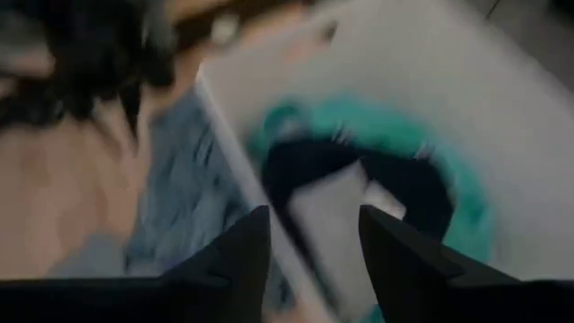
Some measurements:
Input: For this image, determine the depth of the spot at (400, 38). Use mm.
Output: 419 millimetres.
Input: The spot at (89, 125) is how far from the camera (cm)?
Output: The depth is 57 centimetres.
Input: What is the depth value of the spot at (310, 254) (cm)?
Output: I'd say 34 centimetres.
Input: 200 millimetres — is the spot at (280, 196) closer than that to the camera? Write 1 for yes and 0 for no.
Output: 0
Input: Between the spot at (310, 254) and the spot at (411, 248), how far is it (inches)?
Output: I get 11 inches.
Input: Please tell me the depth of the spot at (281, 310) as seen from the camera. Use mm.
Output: Maybe 416 millimetres.
